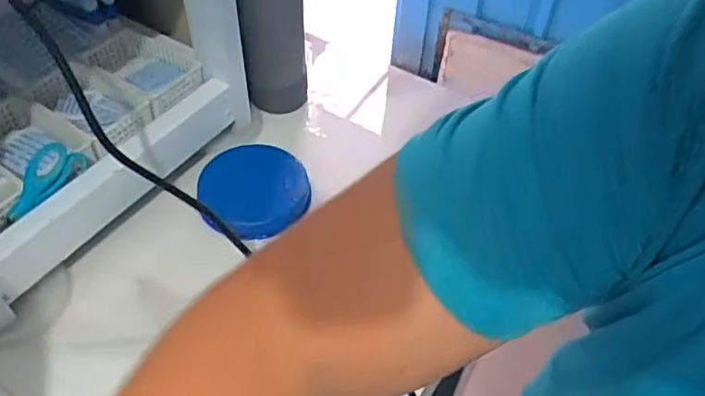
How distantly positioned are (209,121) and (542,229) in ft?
1.595

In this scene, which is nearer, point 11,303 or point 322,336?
point 322,336

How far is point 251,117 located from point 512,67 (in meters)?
1.396

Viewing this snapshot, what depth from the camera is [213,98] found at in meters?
0.655

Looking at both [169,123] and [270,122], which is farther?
[270,122]

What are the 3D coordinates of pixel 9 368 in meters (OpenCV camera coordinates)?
(-0.315, 0.157, 0.560)

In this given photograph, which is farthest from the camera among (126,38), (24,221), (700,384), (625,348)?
(126,38)

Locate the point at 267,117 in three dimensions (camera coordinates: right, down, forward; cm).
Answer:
(-10.4, -10.0, 75.1)

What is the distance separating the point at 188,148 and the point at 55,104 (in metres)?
0.146

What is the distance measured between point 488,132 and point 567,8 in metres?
1.577

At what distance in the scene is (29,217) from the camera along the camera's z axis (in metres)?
0.539

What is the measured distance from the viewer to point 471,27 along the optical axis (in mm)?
1829

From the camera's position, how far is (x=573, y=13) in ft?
5.533

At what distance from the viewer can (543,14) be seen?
5.563 ft

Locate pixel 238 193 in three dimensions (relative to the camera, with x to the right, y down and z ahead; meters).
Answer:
(-0.121, -0.004, 0.645)

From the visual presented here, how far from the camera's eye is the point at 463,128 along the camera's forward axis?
274 millimetres

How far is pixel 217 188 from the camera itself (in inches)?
25.73

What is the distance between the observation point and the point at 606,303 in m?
0.264

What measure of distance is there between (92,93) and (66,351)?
28.3 centimetres

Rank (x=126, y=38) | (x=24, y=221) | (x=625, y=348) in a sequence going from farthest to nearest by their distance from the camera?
1. (x=126, y=38)
2. (x=24, y=221)
3. (x=625, y=348)

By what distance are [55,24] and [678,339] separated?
0.666m

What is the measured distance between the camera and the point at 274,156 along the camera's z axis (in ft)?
2.248
